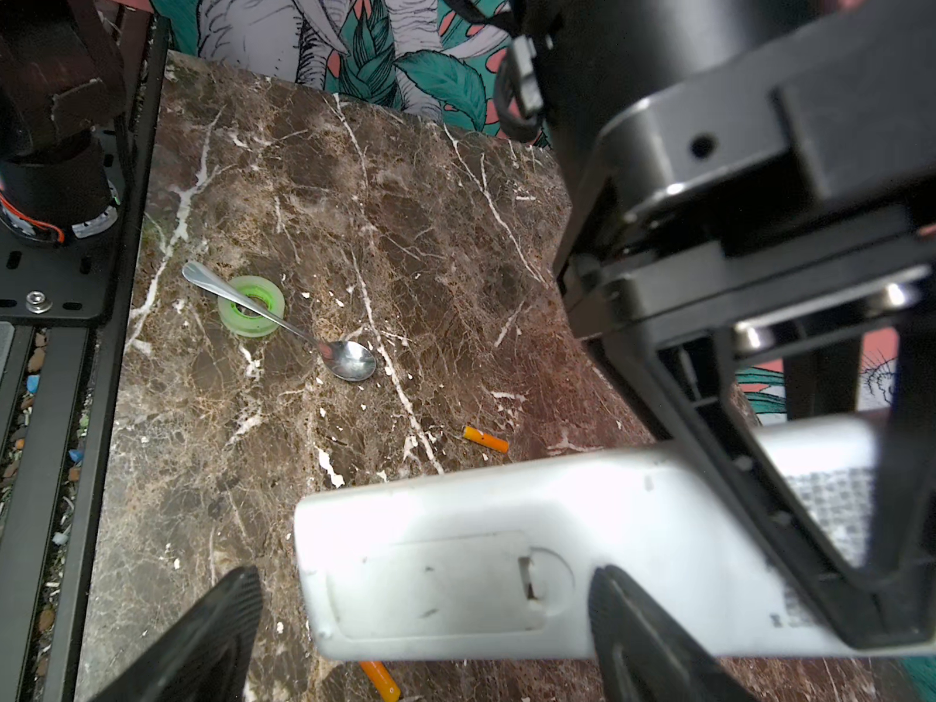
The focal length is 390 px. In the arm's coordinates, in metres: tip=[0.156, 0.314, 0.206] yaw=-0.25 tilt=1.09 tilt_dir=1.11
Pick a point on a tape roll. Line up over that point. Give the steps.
Tape roll: at (251, 322)
Spot straight below the gripper: (392, 596)
Error right in the image ~ -0.073 m
Error up in the image ~ 0.193 m
Image right, in the arm's axes = (cos(yaw), sin(yaw)) = (cos(-0.25), sin(-0.25)) = (0.969, -0.247)
Image up, in the arm's axes = (-sin(yaw), cos(yaw)) = (0.247, 0.969)
Move = error right * image right + error up * image up = -0.073 * (0.969, -0.247) + 0.193 * (0.247, 0.969) = (-0.023, 0.205) m
New position = tip + move = (0.156, 0.314) + (-0.023, 0.205) = (0.133, 0.519) m
Distance to move = sqrt((-0.023)**2 + 0.205**2) = 0.206 m
Already lined up (within 0.02 m)? 0.206 >= 0.02, so no
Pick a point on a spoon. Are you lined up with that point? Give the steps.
Spoon: at (346, 359)
Spot straight below the gripper: (392, 596)
Error right in the image ~ 0.004 m
Error up in the image ~ 0.173 m
Image right, in the arm's axes = (cos(yaw), sin(yaw)) = (cos(-0.25), sin(-0.25)) = (0.969, -0.247)
Image up, in the arm's axes = (-sin(yaw), cos(yaw)) = (0.247, 0.969)
Move = error right * image right + error up * image up = 0.004 * (0.969, -0.247) + 0.173 * (0.247, 0.969) = (0.047, 0.167) m
New position = tip + move = (0.156, 0.314) + (0.047, 0.167) = (0.203, 0.481) m
Distance to move = sqrt(0.047**2 + 0.167**2) = 0.173 m
Lined up (within 0.02 m)? 0.173 >= 0.02, so no
